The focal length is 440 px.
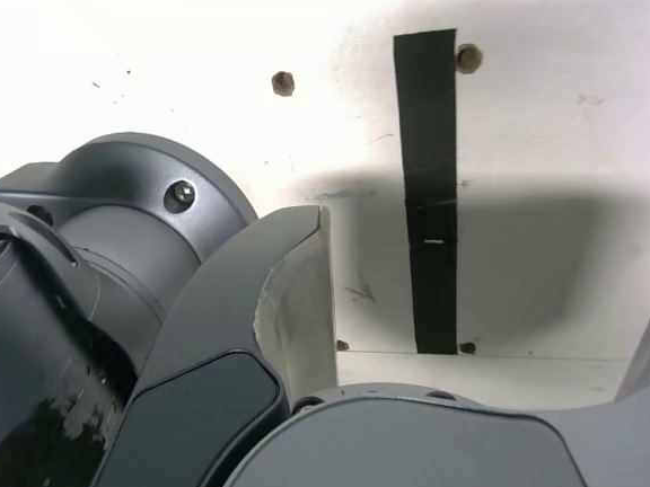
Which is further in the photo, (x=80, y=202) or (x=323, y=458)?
(x=80, y=202)

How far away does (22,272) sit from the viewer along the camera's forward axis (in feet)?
0.369

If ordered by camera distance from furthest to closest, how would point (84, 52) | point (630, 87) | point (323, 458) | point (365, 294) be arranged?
point (365, 294), point (84, 52), point (630, 87), point (323, 458)

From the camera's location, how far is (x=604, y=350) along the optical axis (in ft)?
0.663

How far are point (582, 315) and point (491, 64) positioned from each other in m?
0.119

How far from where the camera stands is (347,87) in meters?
0.158

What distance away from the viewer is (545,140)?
15.5 centimetres

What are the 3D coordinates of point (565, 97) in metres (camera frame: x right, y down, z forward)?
(0.080, -0.048, 0.146)

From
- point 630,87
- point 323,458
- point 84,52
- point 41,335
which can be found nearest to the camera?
point 323,458

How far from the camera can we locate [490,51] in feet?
0.468

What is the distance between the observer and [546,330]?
0.202 meters

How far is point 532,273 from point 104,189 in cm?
17.9

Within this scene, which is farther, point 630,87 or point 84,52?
point 84,52

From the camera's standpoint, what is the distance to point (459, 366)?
8.86 inches

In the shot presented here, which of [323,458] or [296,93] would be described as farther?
[296,93]

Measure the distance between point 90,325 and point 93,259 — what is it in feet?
0.087

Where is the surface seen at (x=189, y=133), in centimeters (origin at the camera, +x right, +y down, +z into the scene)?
(-5.5, -4.4, 17.9)

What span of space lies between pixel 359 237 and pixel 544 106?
0.085 meters

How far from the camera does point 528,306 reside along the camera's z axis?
19.6 centimetres

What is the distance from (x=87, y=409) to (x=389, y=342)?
0.457 ft

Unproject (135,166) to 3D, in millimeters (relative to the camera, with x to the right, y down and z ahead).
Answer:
(-75, -31, 174)

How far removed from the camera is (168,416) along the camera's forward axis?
0.065m

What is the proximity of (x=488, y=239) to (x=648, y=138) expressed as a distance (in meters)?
0.063
